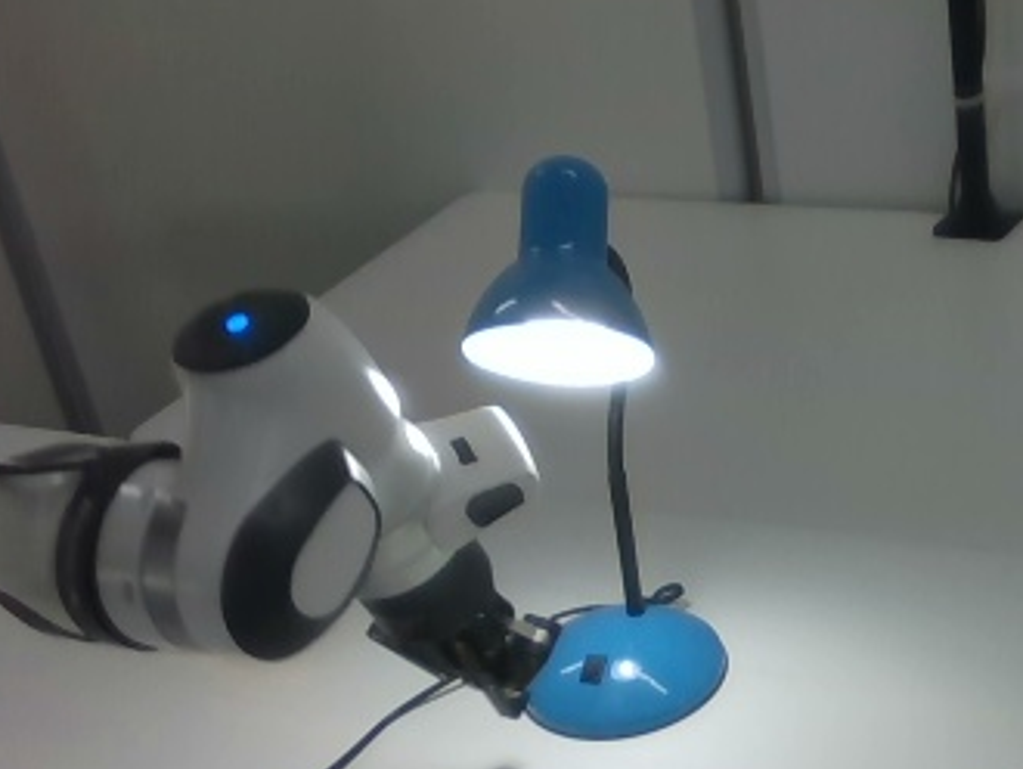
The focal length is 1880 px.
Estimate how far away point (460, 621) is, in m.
1.06
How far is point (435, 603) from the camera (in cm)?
104.2
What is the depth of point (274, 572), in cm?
87.8
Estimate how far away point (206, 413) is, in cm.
88.7
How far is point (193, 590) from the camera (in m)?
0.88
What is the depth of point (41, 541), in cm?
90.4
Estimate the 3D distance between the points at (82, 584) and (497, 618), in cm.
25.2
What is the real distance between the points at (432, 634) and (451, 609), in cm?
2.0
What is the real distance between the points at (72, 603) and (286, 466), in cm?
12.8
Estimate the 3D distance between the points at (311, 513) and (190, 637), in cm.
8.4
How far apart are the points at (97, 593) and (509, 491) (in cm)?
22.2
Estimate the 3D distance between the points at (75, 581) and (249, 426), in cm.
11.7
